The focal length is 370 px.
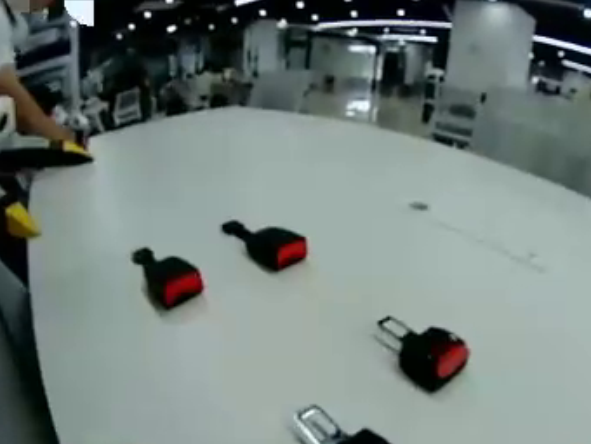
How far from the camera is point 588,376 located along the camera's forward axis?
248mm

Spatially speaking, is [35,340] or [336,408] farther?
[35,340]

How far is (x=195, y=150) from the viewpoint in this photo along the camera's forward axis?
990 mm

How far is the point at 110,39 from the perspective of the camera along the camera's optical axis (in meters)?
5.277

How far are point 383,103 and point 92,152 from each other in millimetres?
4704

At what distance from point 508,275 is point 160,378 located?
1.375ft

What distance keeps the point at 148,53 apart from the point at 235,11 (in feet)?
5.565

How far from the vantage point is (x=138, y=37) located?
5.502 metres

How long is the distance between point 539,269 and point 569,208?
0.412 m

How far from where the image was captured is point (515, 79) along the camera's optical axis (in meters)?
4.147

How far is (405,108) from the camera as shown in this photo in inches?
200.51

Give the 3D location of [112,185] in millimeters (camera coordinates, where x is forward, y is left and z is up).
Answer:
(764, 416, 100)

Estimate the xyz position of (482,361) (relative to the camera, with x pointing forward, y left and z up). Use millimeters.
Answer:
(282, -167, -120)

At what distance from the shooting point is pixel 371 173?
0.785 metres

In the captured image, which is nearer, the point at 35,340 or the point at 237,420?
the point at 237,420

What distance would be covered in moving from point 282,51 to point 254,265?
260.96 inches

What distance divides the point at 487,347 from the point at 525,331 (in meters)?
0.061

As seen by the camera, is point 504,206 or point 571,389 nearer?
point 571,389

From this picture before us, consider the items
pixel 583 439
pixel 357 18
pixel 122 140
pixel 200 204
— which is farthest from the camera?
pixel 357 18

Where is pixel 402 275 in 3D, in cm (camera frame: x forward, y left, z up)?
(41.1, -12.4, -6.1)

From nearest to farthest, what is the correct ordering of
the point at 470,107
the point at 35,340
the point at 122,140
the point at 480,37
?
the point at 35,340 < the point at 122,140 < the point at 470,107 < the point at 480,37

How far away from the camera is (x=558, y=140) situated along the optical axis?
87.0 centimetres

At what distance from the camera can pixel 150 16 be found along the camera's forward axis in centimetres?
554.9
